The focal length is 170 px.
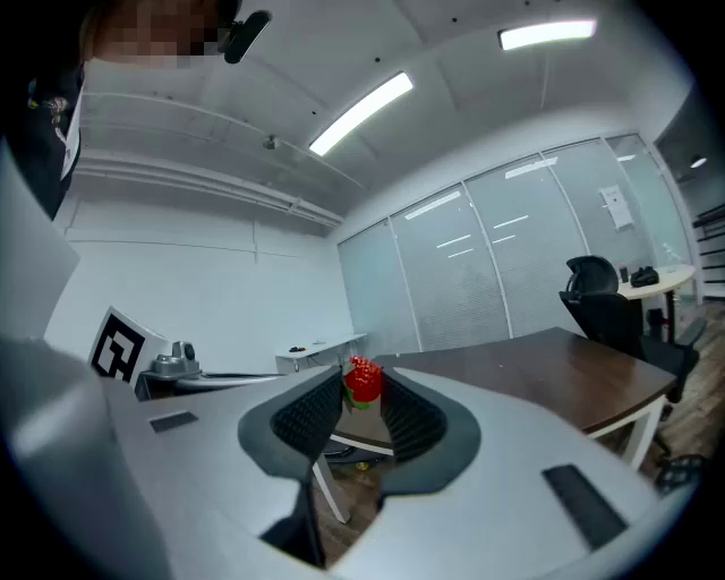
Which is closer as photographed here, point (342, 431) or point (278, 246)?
point (342, 431)

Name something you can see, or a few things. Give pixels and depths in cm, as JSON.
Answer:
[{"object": "strawberry", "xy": [363, 381], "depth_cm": 10.1}]

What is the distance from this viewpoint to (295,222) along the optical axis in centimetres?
269.8

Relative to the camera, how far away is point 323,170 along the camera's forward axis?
8.279 feet

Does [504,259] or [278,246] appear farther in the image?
[278,246]

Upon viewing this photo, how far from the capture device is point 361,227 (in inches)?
103.35

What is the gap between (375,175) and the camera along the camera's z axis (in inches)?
97.87

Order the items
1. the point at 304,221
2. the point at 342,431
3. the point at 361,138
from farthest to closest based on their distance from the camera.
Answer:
the point at 304,221 → the point at 361,138 → the point at 342,431

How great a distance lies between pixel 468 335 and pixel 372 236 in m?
1.869

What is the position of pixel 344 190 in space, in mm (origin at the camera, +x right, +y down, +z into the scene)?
(-331, -1731, 2887)

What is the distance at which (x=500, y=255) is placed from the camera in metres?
1.496

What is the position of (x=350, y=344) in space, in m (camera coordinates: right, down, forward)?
(-0.192, 0.926, 2.560)

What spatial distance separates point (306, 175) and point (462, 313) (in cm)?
294.7

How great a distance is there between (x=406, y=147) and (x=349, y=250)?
1.866 m

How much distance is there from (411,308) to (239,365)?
218.5cm

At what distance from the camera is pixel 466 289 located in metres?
1.729

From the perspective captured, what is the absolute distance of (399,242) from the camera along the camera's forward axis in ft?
7.349

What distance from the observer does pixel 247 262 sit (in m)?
1.969
